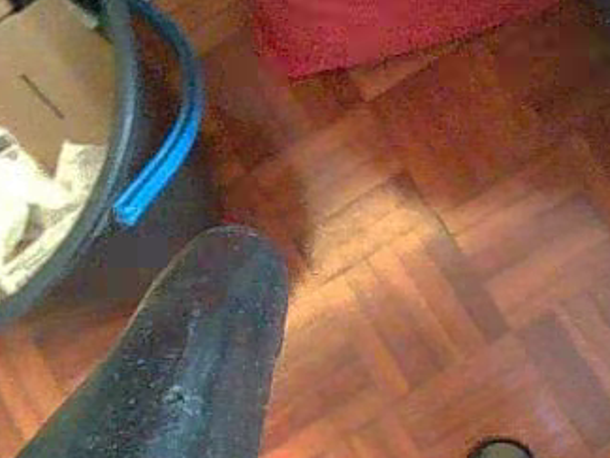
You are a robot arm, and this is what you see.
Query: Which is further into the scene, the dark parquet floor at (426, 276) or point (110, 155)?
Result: It would be the dark parquet floor at (426, 276).
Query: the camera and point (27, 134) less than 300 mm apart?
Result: no
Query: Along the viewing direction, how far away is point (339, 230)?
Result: Roughly 68.8 cm from the viewpoint.
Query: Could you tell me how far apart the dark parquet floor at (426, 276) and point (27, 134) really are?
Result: Approximately 33.5 cm.
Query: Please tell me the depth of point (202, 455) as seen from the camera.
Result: Its depth is about 6.6 cm.
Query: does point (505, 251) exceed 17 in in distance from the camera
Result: yes
